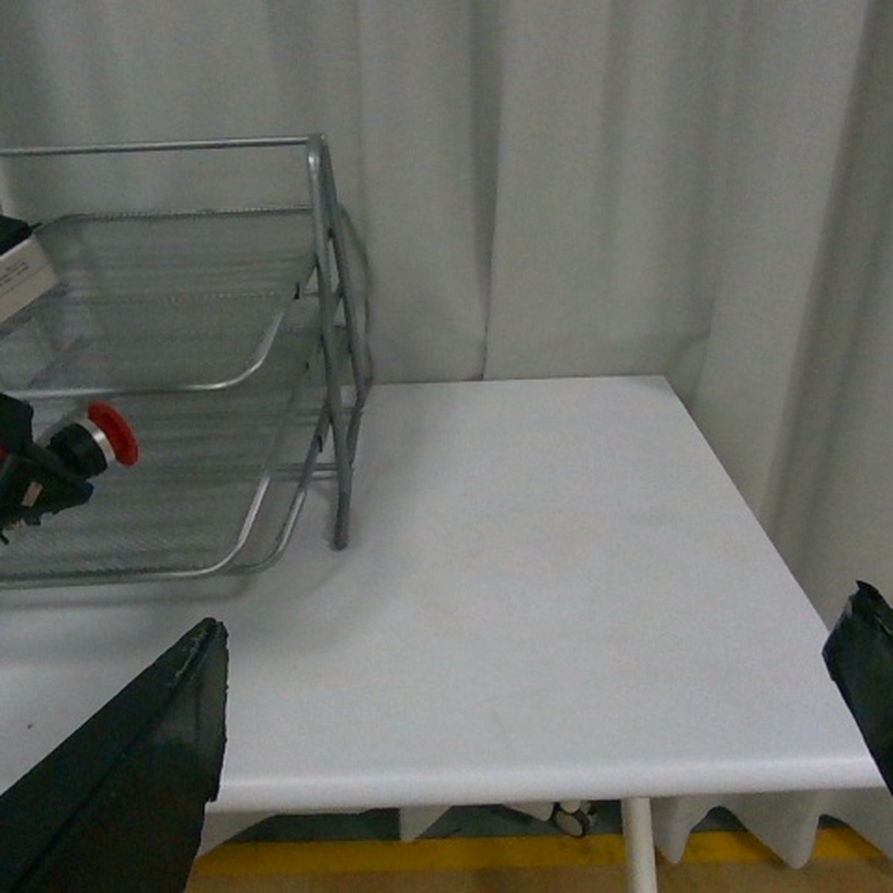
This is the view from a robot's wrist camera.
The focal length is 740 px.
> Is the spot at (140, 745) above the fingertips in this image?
no
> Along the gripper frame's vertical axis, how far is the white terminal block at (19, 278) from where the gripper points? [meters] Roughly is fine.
down: 0.03
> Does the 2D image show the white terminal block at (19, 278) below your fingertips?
no
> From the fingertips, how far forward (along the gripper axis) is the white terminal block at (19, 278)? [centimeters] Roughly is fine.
25
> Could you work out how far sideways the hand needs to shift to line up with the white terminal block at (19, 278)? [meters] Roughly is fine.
left: 0.20
